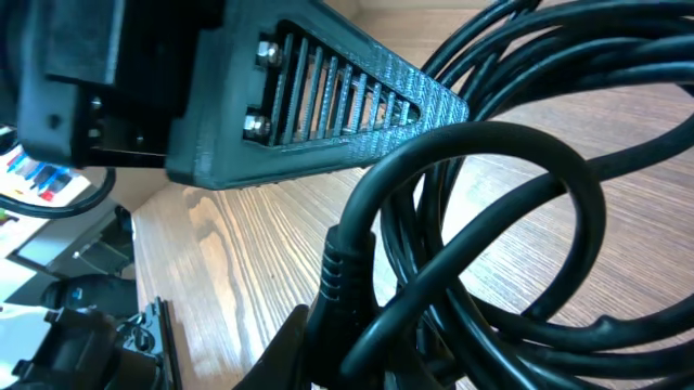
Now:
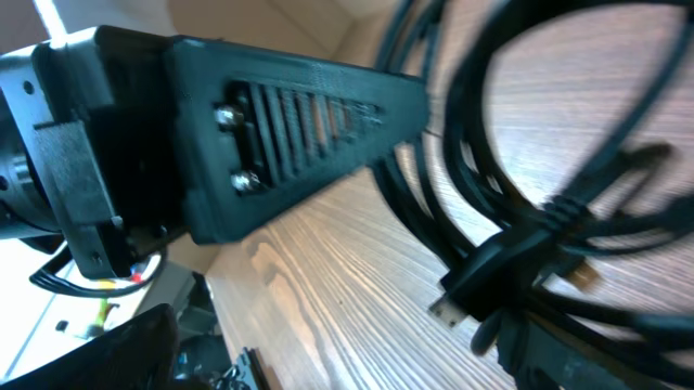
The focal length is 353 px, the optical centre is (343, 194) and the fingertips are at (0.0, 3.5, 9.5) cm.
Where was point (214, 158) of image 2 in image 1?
[237, 88]
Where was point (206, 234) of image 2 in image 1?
[186, 170]
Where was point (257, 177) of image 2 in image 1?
[270, 127]
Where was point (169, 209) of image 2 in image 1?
[155, 123]
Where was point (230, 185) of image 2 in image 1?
[241, 123]
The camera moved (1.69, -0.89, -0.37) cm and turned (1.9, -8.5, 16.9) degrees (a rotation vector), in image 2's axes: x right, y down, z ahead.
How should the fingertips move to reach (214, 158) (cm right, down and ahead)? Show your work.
In image 1: (237, 88)
Lens distortion: small
With the camera's turn undone = (237, 88) rotated by (-1.9, 8.5, -16.9) degrees = (269, 130)
Shift in x = 269 − 214 = 55 px
Pixels from centre = 269 − 343 = -74 px
Depth = (focal length × move right − pixels from centre × move ahead) ÷ shift = (353 × 1.69 − (-74) × (-0.37)) ÷ 55 = (596.57 − 27.38) ÷ 55 = 569.19 ÷ 55 = 10.3 cm
Right of the camera = (x − centre x) × depth ÷ focal length = (214 − 343) × 10.3 ÷ 353 = -3.8 cm
Down from the camera = (y − centre y) × depth ÷ focal length = (158 − 194) × 10.3 ÷ 353 = -1.1 cm
From the fingertips = (right, down, depth) − fingertips = (-3.8, -1.1, 10.3) − (0.0, 3.5, 9.5) = (-3.8, -4.6, 0.8) cm
Between the fingers? no
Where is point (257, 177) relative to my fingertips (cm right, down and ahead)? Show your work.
In image 1: (270, 127)
Lens distortion: small
With the camera's turn undone = (270, 127) rotated by (-1.9, 8.5, -16.9) degrees = (309, 156)
Shift in x = 309 − 257 = 52 px
Pixels from centre = 309 − 343 = -34 px
Depth = (focal length × move right − pixels from centre × move ahead) ÷ shift = (353 × 1.69 − (-34) × (-0.37)) ÷ 52 = (596.57 − 12.58) ÷ 52 = 583.99 ÷ 52 = 11.2 cm
Right of the camera = (x − centre x) × depth ÷ focal length = (257 − 343) × 11.2 ÷ 353 = -2.7 cm
Down from the camera = (y − centre y) × depth ÷ focal length = (177 − 194) × 11.2 ÷ 353 = -0.5 cm
From the fingertips = (right, down, depth) − fingertips = (-2.7, -0.5, 11.2) − (0.0, 3.5, 9.5) = (-2.7, -4.0, 1.7) cm
Between the fingers? no
